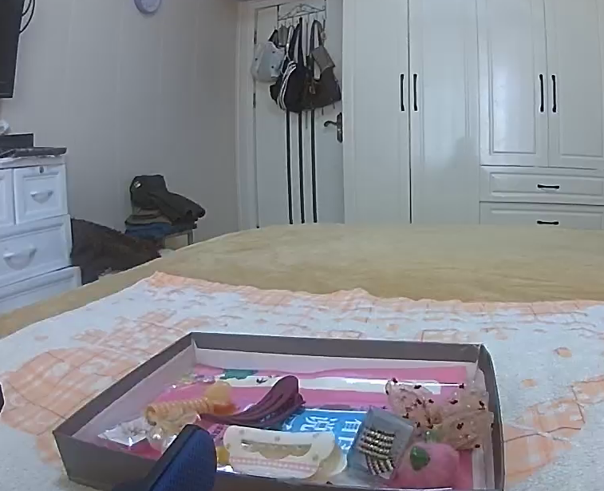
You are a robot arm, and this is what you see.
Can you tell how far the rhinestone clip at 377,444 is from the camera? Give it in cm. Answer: I'd estimate 28.1 cm.
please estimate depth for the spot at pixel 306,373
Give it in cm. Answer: 47.0 cm from the camera.
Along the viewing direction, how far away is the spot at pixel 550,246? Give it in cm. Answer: Estimated at 121.2 cm.
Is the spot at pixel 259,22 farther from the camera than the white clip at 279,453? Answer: yep
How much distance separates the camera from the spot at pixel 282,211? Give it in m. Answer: Looks like 3.643 m.
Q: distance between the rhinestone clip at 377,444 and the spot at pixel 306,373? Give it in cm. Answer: Approximately 19.3 cm.
